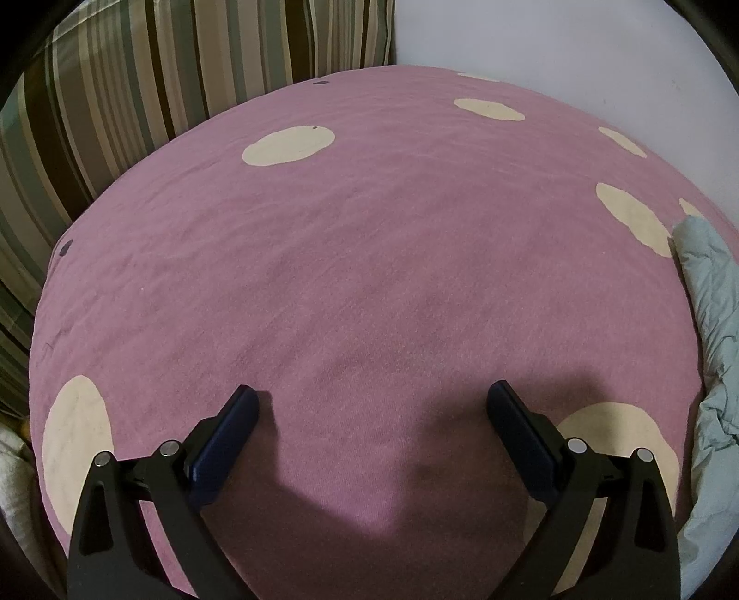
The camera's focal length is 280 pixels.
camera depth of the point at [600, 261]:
13.9 cm.
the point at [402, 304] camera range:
12.9 cm.
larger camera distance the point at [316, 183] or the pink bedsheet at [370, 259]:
The point at [316, 183].
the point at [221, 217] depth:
17.8 cm.
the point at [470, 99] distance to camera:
32.3 cm.
